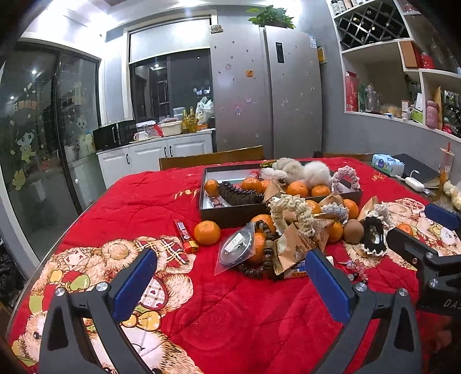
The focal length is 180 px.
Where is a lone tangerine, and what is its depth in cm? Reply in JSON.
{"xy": [207, 232], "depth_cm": 24.0}
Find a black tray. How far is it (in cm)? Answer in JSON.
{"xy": [230, 216], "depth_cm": 26.7}
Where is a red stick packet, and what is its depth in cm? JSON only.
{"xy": [184, 235], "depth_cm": 25.2}
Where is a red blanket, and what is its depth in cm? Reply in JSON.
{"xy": [138, 207], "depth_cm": 35.3}
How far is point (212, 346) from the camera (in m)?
0.114
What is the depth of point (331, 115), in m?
1.176
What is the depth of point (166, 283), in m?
0.181
